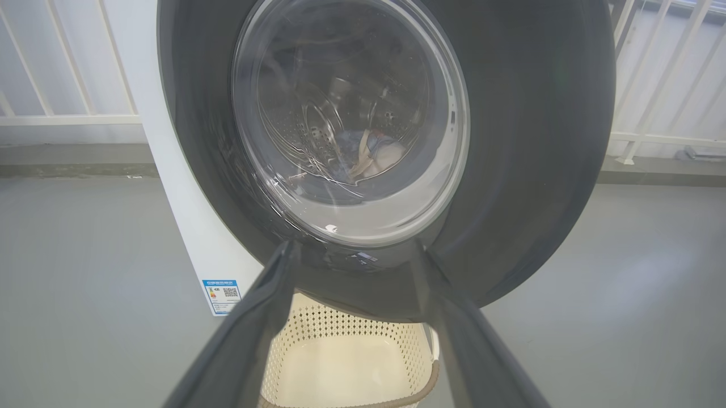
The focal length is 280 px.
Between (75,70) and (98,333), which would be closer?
(98,333)

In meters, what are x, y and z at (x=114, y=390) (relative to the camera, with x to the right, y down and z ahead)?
(-0.449, 0.348, 0.473)

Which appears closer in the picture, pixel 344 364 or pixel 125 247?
pixel 344 364

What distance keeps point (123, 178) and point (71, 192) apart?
165 mm

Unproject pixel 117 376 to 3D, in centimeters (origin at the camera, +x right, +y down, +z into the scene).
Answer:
(-46.1, 33.5, 49.3)

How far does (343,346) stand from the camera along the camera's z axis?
1.874 ft

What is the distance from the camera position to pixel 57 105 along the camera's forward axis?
1006mm

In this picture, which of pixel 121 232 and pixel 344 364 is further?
pixel 121 232

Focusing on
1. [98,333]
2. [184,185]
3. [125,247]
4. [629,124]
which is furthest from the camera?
[629,124]

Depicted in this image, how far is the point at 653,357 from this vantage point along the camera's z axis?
55.2 cm

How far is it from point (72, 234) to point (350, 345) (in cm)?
88.7

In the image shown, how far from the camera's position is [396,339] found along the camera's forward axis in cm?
56.5

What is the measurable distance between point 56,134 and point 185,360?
1230 millimetres

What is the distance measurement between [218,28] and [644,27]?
1596 millimetres

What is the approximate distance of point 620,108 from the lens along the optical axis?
4.030 feet

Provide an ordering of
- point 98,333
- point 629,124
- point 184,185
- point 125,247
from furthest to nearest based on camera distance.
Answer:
point 629,124
point 125,247
point 98,333
point 184,185

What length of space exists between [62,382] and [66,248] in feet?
1.45

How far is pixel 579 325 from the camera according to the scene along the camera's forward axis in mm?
620

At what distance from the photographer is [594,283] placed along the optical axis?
737 mm

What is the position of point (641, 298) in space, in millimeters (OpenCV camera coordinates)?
(724, 261, 689)

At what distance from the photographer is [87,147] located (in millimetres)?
1115

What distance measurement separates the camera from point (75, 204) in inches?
35.05

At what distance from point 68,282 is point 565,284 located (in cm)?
128.0
